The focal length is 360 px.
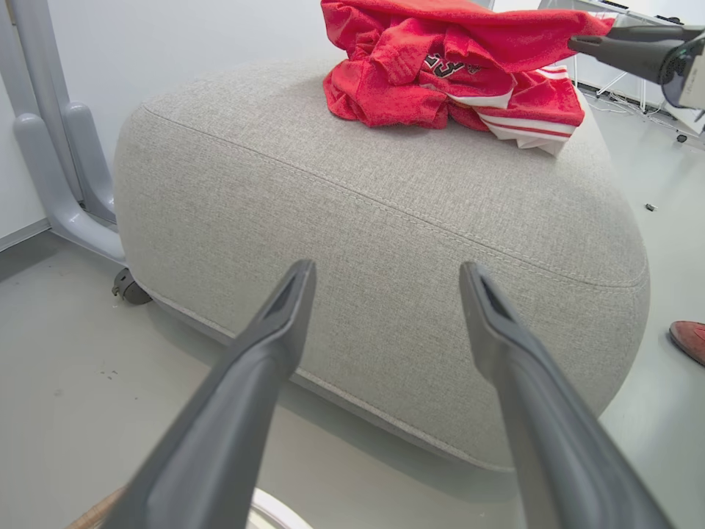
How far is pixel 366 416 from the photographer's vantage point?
392mm

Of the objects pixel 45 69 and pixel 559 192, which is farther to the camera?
pixel 45 69

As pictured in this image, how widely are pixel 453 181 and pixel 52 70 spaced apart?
56.3 centimetres

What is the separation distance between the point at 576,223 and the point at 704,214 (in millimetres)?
1472

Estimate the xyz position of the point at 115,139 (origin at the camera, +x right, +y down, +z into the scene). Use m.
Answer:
(-0.392, -0.207, 0.608)

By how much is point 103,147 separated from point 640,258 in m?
0.738

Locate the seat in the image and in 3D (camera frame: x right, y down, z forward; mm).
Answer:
(384, 221), at (26, -33, 279)

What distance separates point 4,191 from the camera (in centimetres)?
49.4

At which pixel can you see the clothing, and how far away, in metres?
[450,67], 0.305 metres

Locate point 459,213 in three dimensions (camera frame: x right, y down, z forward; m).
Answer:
(0.083, -0.040, 0.273)

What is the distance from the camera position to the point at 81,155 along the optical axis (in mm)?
555

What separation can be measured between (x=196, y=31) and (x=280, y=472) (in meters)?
0.740

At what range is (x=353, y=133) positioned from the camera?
32.0cm

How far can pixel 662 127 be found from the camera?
2.246m

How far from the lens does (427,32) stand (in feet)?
0.981

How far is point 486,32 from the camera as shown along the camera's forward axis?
0.282m

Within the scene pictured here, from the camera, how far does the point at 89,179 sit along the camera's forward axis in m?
0.577

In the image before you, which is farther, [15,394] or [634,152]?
[634,152]

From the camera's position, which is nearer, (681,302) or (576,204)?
(576,204)
